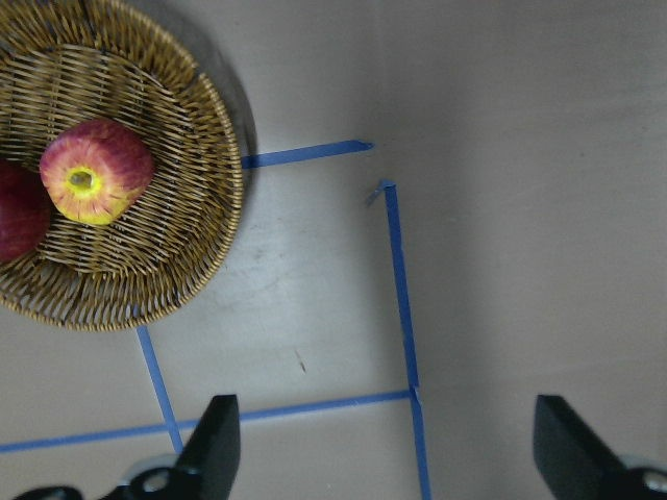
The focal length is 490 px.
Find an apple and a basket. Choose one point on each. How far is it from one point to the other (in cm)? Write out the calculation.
Apple: at (96, 169), depth ≈ 32.5 cm
Basket: at (81, 59), depth ≈ 35.3 cm
Gap across the image ≈ 8.8 cm
Depth gap = 35.3 - 32.5 = 2.8 cm
Distance = sqrt(gap across the image^2 + depth gap^2) = sqrt(8.8^2 + 2.8^2) = 9.2 cm
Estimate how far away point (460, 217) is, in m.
0.408
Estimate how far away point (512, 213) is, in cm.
40.8
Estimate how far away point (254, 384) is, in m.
0.456
